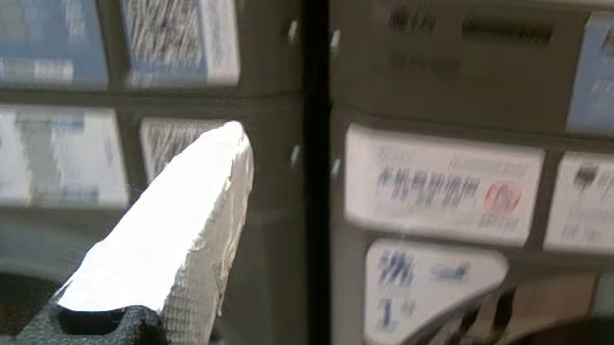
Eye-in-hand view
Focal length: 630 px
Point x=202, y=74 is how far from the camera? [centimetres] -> 63 centimetres
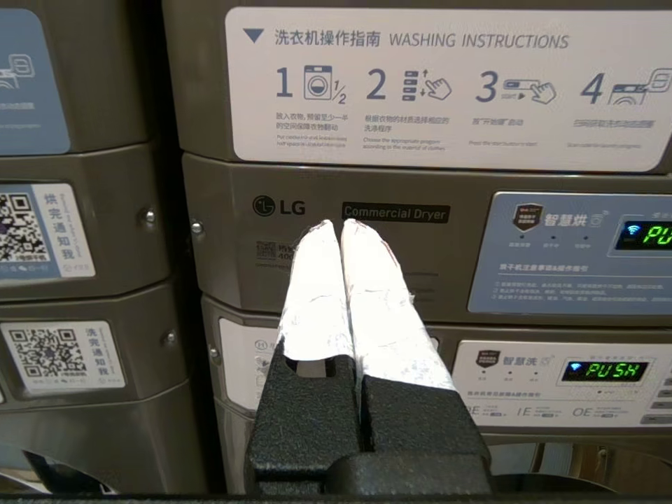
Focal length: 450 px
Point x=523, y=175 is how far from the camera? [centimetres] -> 32 centimetres
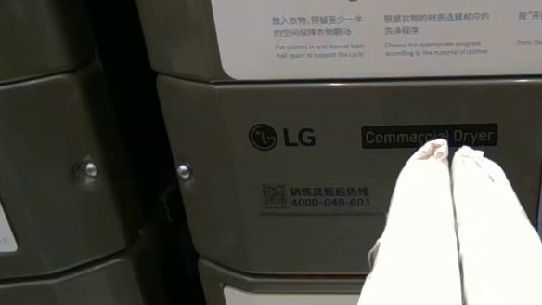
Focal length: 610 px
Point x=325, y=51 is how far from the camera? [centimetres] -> 33 centimetres
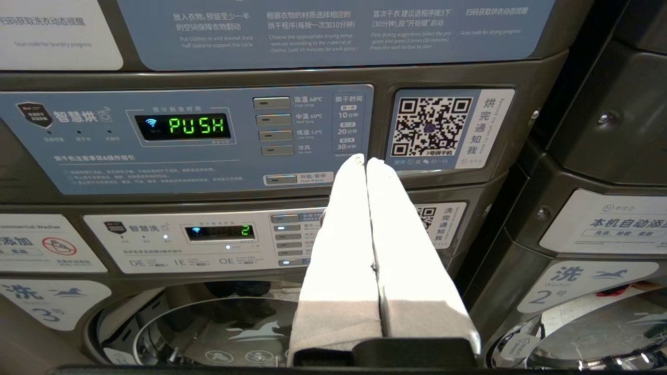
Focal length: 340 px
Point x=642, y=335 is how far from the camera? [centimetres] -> 67 centimetres
